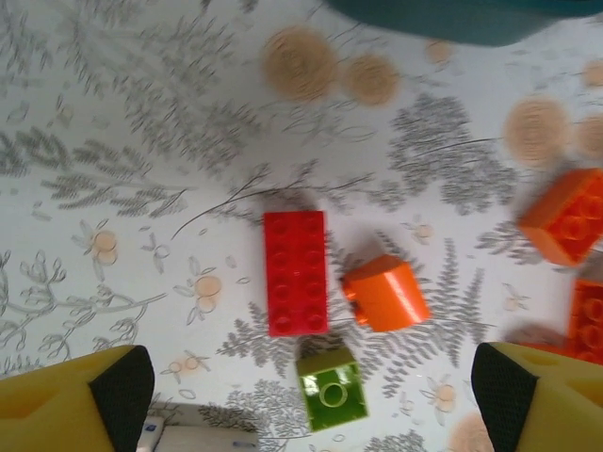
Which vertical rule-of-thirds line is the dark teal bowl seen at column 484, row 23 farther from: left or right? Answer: left
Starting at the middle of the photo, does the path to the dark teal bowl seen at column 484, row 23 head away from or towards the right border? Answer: towards
